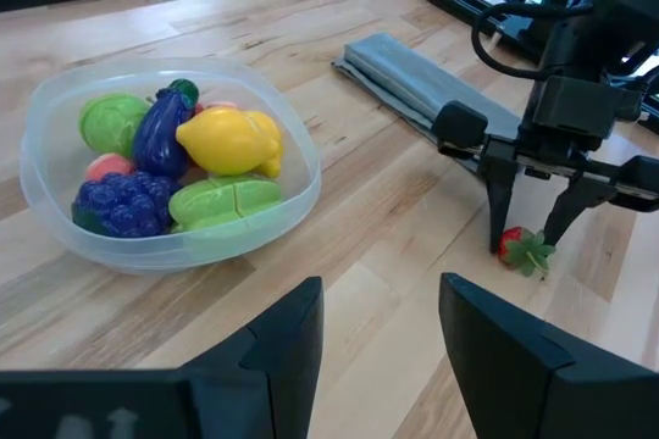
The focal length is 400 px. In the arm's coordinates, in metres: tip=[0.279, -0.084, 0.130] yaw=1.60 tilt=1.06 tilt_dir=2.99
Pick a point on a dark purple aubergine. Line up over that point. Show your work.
Dark purple aubergine: pixel (161, 129)
Going straight down, the gripper lands at: (283, 416)
Offset right in the image ≈ -0.103 m
Offset up in the image ≈ 0.148 m
Image right, in the arm's axes = (cos(yaw), sin(yaw)) = (cos(1.60), sin(1.60)) = (-0.029, 1.000)
Image up, in the arm's axes = (-sin(yaw), cos(yaw)) = (-1.000, -0.029)
Move = offset right × image right + offset up × image up = -0.103 × (-0.029, 1.000) + 0.148 × (-1.000, -0.029) = (-0.145, -0.107) m
Target = tip + move = (0.279, -0.084) + (-0.145, -0.107) = (0.134, -0.191) m
Distance to move = √((-0.145)² + (-0.107)²) = 0.180 m
Lined up already (within 0.02 m)? 0.180 ≥ 0.02, so no
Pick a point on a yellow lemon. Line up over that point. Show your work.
Yellow lemon: pixel (232, 138)
Going straight down, the gripper lands at: (283, 416)
Offset right in the image ≈ -0.059 m
Offset up in the image ≈ 0.145 m
Image right, in the arm's axes = (cos(yaw), sin(yaw)) = (cos(1.60), sin(1.60)) = (-0.029, 1.000)
Image up, in the arm's axes = (-sin(yaw), cos(yaw)) = (-1.000, -0.029)
Move = offset right × image right + offset up × image up = -0.059 × (-0.029, 1.000) + 0.145 × (-1.000, -0.029) = (-0.143, -0.063) m
Target = tip + move = (0.279, -0.084) + (-0.143, -0.063) = (0.136, -0.147) m
Distance to move = √((-0.143)² + (-0.063)²) = 0.156 m
Lined up already (within 0.02 m)? 0.156 ≥ 0.02, so no
